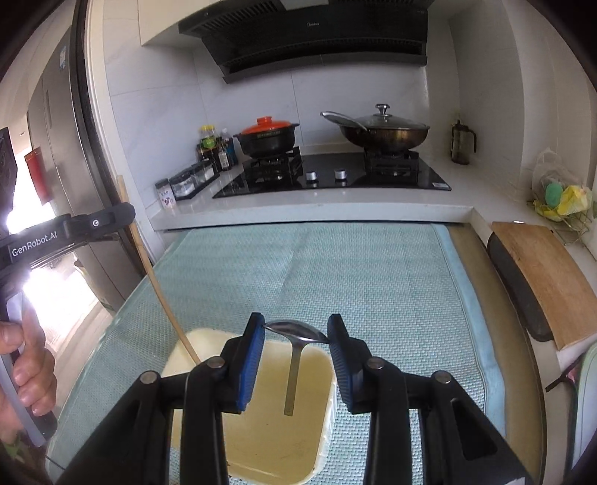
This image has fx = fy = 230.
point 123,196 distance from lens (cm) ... 15
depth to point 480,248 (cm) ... 41
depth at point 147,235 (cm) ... 71
